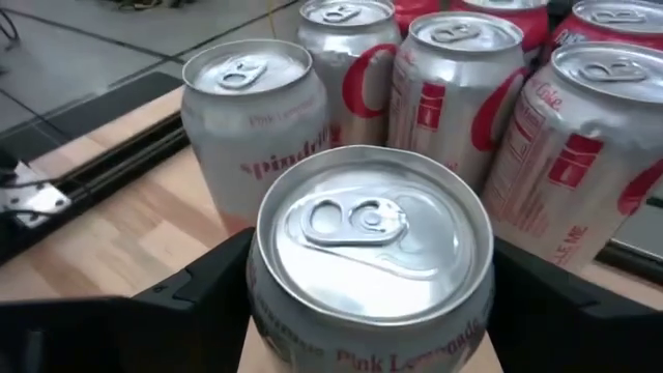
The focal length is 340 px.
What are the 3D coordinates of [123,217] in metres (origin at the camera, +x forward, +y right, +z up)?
(0.422, -0.265, -0.036)

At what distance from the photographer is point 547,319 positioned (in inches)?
2.69

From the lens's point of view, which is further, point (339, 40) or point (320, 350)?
point (339, 40)

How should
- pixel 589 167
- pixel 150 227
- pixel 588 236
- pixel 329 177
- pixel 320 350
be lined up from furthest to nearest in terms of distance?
pixel 150 227
pixel 588 236
pixel 589 167
pixel 329 177
pixel 320 350

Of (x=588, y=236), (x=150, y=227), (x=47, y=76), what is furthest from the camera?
(x=47, y=76)

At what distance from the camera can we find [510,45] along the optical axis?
0.467 feet

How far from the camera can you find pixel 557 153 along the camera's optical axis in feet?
0.447

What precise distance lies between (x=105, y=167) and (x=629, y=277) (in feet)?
2.142

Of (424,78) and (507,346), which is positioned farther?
(424,78)

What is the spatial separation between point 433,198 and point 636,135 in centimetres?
8.6

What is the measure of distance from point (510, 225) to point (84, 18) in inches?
168.78

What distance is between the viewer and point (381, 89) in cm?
19.3

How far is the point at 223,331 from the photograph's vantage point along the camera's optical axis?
0.077 m

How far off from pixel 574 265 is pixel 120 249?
0.432 metres

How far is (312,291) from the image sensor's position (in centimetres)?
7.3

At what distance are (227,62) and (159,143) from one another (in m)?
0.436

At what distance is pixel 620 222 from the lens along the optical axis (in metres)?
0.151

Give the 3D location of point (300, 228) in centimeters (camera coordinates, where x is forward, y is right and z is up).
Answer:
(8.5, -0.8, -1.0)

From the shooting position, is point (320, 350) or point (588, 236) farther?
point (588, 236)

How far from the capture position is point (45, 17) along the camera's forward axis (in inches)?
128.59

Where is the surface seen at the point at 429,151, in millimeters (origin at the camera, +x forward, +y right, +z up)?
(180, 51, 20)

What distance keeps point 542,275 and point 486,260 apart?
11mm

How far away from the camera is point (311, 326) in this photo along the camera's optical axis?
0.072 m
